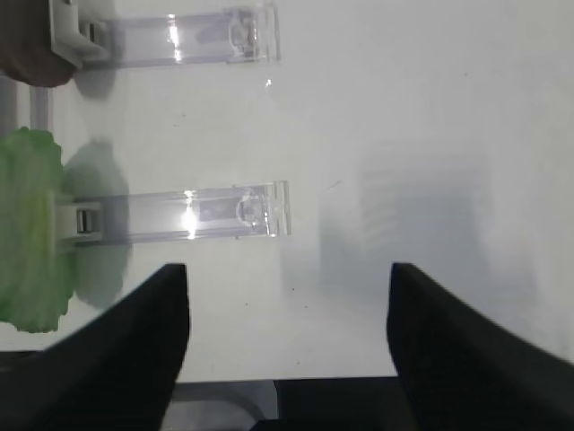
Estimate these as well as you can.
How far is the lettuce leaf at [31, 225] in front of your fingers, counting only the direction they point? Approx. 4.8 inches
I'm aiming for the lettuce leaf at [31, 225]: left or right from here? Left
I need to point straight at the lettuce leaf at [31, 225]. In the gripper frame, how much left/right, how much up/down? Left by 5.6 inches and down by 1.4 inches
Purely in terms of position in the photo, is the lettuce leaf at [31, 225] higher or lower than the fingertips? Higher
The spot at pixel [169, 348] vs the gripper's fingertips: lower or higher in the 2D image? Lower
